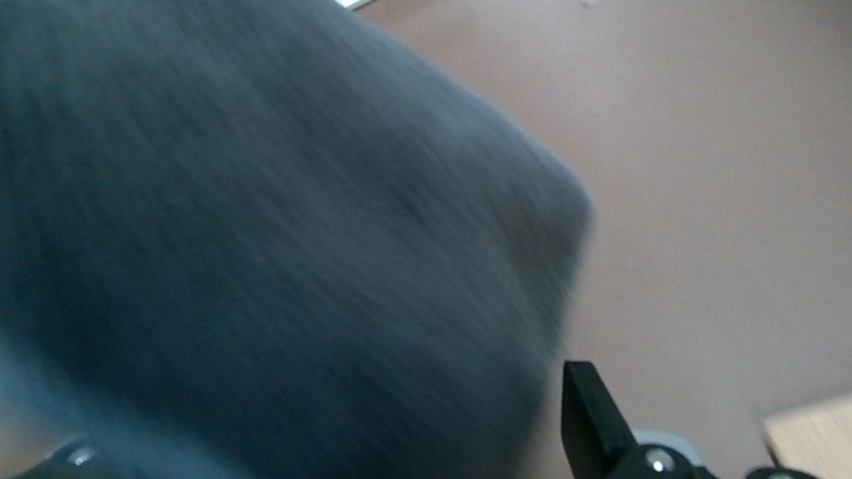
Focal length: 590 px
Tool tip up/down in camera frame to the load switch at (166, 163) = No load switch in view.
the cloth at (221, 188) fingertip range = 0.08 m.
